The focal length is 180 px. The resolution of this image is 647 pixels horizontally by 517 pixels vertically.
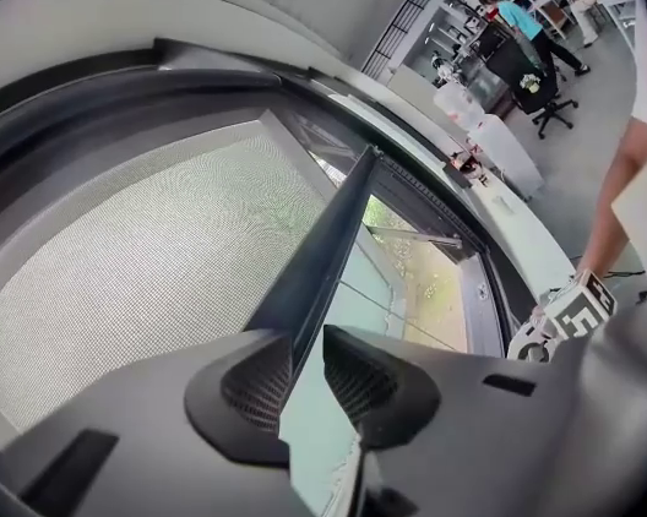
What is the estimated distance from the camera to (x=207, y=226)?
275mm

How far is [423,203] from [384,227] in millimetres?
141

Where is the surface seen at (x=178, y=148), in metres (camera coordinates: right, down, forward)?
(-0.271, -0.201, 0.248)

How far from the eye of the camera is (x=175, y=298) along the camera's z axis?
8.45 inches

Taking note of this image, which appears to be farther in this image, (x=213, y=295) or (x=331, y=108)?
(x=331, y=108)

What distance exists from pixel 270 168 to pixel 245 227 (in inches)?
7.53

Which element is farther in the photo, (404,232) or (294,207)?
(404,232)

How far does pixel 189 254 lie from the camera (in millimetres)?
244

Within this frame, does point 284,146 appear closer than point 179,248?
No

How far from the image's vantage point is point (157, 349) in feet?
0.585

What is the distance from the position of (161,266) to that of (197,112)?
0.908 feet

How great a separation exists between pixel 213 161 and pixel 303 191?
0.806ft

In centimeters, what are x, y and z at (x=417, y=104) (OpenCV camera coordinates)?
(136.1, -208.1, 192.9)

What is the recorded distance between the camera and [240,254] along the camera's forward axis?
0.309 m

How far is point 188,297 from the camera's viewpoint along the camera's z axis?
228 mm

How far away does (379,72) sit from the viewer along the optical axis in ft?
6.591

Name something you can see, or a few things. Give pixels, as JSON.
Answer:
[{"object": "bar", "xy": [327, 246]}]

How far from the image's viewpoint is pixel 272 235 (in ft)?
1.217
